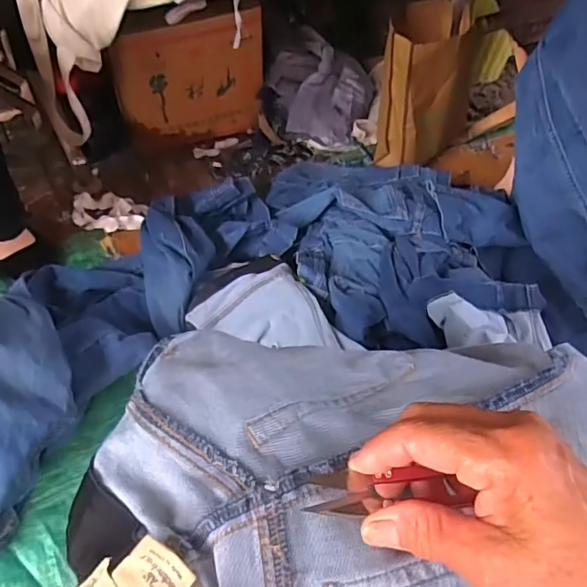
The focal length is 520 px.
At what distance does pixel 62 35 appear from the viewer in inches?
30.03

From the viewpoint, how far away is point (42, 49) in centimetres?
82.2

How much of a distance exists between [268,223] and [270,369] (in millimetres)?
614

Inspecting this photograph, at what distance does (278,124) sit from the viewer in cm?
121.5

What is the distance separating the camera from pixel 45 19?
77.4 cm

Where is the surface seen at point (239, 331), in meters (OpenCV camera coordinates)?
(-0.078, 0.055, 0.753)

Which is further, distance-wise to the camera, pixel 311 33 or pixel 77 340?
pixel 311 33

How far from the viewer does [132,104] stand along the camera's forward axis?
1059 mm

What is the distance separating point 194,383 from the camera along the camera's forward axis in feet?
1.043

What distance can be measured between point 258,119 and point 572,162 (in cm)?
68.7

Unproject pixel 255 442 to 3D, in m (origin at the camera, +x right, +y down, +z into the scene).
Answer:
(-0.020, 0.077, 0.267)

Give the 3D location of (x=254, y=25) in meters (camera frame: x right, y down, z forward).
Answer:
(-0.080, -0.552, 1.071)

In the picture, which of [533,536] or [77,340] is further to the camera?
[77,340]

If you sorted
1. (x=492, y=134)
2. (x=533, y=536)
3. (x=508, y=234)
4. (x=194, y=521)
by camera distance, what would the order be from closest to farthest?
(x=533, y=536), (x=194, y=521), (x=508, y=234), (x=492, y=134)

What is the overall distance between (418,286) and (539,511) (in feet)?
1.948

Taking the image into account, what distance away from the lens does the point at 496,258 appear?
916 mm

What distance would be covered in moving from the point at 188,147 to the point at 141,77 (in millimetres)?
191

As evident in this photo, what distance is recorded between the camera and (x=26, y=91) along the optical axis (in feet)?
4.053

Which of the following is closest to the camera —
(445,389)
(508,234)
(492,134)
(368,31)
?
(445,389)

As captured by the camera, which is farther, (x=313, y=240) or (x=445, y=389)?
(x=313, y=240)

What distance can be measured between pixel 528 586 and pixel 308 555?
3.46 inches

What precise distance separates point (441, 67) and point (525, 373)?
0.869 meters

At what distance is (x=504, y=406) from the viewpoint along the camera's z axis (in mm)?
296
